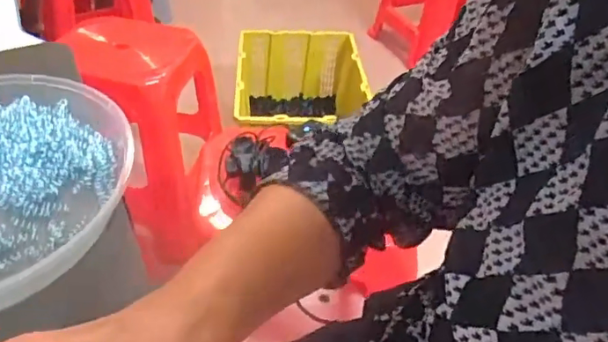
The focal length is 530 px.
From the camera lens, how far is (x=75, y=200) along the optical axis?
364 millimetres

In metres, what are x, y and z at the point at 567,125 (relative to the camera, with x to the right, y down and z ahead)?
(0.102, -0.019, 0.230)

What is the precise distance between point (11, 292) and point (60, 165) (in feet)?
0.398

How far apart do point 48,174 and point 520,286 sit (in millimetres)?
309

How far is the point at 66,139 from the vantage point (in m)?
0.393

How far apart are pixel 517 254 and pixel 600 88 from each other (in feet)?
0.241

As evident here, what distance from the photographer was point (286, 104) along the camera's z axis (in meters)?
1.736

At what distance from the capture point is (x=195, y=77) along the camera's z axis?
3.676 feet

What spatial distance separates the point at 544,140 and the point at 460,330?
90 millimetres

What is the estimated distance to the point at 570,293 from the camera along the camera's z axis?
0.222m

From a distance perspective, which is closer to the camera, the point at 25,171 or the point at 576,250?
the point at 576,250

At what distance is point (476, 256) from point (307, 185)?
0.317 ft

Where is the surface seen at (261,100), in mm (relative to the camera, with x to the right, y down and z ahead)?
(-143, -234, 1721)

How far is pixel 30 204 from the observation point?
35.3 cm

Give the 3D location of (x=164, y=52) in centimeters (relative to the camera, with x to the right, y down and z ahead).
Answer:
(-29.7, -25.2, 107.9)

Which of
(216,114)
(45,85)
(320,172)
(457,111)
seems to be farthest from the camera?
(216,114)

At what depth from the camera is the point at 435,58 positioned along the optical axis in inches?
11.73

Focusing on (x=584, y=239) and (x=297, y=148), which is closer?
(x=584, y=239)

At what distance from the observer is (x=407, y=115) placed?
29.8cm

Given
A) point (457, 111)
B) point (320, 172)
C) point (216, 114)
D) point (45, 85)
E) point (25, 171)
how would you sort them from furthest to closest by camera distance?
point (216, 114) → point (45, 85) → point (25, 171) → point (320, 172) → point (457, 111)

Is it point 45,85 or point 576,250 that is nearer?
point 576,250

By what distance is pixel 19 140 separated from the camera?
0.382m
